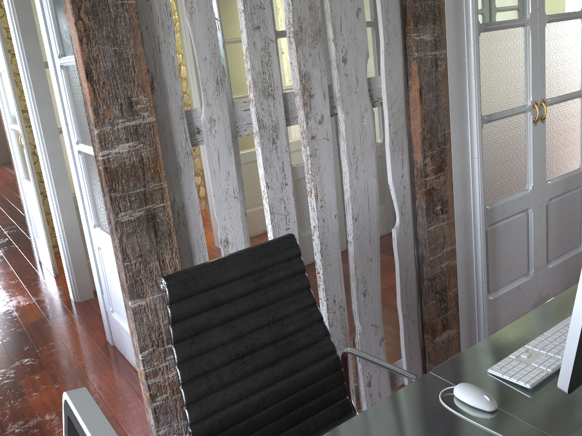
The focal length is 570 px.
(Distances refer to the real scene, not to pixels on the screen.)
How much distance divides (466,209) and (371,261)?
0.55 metres

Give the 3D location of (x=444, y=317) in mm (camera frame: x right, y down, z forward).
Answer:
(690, 448, 2602)

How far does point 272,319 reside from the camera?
5.33 ft

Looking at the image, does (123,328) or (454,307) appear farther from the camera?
(123,328)

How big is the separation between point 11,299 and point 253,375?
3184 millimetres

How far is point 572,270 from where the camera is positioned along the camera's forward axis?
328 centimetres

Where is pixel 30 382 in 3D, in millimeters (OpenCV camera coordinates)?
(-1362, 857, 3029)

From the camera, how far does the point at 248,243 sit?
1.99 meters

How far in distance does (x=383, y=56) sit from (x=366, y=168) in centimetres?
44

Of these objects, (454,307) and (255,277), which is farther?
(454,307)

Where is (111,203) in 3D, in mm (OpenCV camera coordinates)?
(-513, -42, 1621)

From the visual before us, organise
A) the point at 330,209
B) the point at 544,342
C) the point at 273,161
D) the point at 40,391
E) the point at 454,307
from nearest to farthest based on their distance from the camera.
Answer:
1. the point at 544,342
2. the point at 273,161
3. the point at 330,209
4. the point at 454,307
5. the point at 40,391

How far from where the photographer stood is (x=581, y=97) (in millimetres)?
3051

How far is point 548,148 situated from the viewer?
2.96 metres

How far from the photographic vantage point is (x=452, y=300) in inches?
103

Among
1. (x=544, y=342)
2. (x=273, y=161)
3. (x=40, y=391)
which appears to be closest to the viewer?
(x=544, y=342)

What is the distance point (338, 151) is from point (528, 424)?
303 cm

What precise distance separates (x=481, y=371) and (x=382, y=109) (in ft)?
10.1

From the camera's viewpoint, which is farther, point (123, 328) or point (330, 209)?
point (123, 328)

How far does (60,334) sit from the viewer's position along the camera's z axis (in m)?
3.51

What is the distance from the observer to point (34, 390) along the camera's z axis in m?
2.95

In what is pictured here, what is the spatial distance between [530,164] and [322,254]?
1.36 m

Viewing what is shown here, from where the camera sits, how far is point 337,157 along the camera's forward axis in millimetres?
4088
